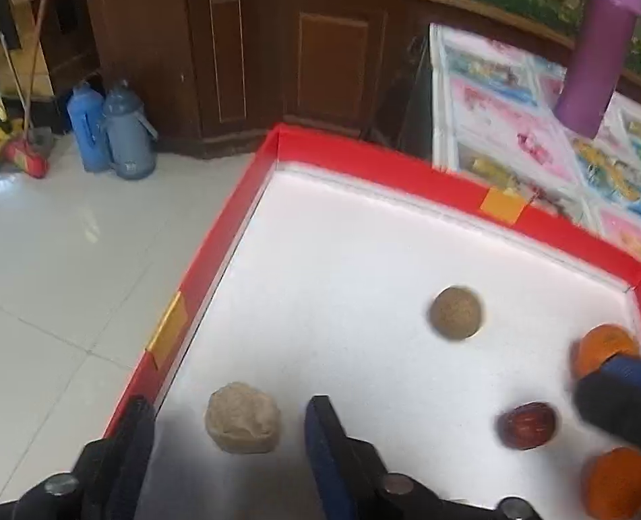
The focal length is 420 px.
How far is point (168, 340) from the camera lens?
0.130m

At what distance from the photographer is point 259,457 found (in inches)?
5.03

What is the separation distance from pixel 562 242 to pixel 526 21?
3.852 feet

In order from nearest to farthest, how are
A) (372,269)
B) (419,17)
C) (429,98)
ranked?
(372,269) < (429,98) < (419,17)

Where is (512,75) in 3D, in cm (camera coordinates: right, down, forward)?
(27.3, -25.1, 48.6)

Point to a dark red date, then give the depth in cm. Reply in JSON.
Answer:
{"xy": [527, 426], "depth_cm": 13.8}

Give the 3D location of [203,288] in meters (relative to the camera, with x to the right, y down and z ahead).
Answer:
(-0.045, 0.011, 0.157)

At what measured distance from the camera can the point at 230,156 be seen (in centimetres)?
158.2

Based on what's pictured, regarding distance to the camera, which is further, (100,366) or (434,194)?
(100,366)

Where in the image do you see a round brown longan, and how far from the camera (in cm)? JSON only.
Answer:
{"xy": [456, 312], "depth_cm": 16.4}

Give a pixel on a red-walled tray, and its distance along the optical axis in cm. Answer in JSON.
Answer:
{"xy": [207, 279], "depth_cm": 16.0}

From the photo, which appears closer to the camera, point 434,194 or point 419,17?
point 434,194

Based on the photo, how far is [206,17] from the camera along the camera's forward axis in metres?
1.151

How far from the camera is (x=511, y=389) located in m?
0.165

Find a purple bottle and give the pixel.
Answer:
(601, 44)

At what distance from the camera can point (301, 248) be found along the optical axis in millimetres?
195

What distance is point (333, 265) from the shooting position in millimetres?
192

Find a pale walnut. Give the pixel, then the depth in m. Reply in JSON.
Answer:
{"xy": [242, 418], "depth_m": 0.122}

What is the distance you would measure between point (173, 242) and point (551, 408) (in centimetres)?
124.0

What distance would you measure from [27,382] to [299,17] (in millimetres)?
1370

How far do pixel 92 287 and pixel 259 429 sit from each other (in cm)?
116.7

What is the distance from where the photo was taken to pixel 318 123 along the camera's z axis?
1491 mm
